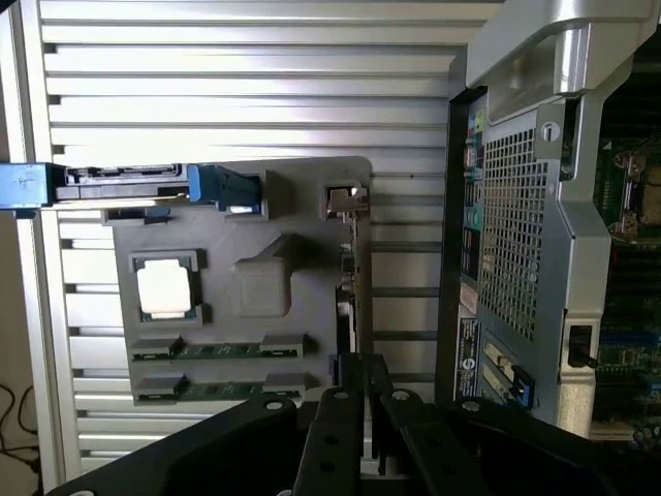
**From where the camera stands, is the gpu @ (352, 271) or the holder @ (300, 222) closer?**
The gpu.

